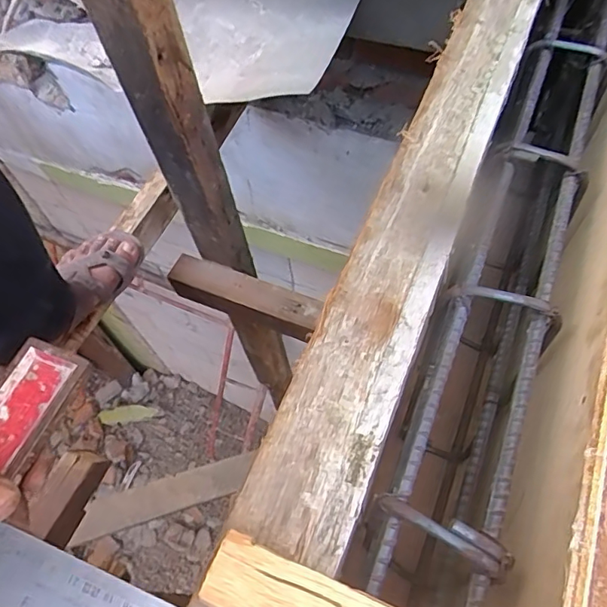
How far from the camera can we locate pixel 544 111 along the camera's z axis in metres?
0.80

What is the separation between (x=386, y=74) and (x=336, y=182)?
25.0 cm

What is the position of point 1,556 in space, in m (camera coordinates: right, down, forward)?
(-0.144, 0.121, 0.242)

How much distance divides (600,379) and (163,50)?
458 millimetres

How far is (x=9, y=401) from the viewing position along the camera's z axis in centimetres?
27.8

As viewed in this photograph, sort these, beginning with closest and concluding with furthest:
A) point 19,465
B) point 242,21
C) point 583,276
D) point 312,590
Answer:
1. point 312,590
2. point 19,465
3. point 583,276
4. point 242,21

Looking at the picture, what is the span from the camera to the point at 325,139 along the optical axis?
953 millimetres

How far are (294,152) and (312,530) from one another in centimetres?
87.4

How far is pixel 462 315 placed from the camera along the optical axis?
0.36 meters

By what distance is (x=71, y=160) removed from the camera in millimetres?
1384

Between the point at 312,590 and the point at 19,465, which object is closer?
the point at 312,590

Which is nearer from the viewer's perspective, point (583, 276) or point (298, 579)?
point (298, 579)

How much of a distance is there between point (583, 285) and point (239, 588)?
30.6 cm

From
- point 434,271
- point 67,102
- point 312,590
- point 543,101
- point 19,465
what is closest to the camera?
point 312,590

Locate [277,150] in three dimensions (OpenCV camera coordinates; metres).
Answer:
(-0.053, -0.311, 1.037)

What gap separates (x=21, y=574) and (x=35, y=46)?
75.9 centimetres

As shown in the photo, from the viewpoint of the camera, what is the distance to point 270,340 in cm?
111.1

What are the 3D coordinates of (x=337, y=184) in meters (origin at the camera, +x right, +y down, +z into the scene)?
(0.071, -0.245, 1.051)

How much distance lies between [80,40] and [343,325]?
714mm

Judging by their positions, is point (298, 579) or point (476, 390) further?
point (476, 390)

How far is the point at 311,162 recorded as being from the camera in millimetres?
1022

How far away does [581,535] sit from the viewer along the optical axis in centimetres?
24.0

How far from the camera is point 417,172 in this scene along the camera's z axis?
0.35m
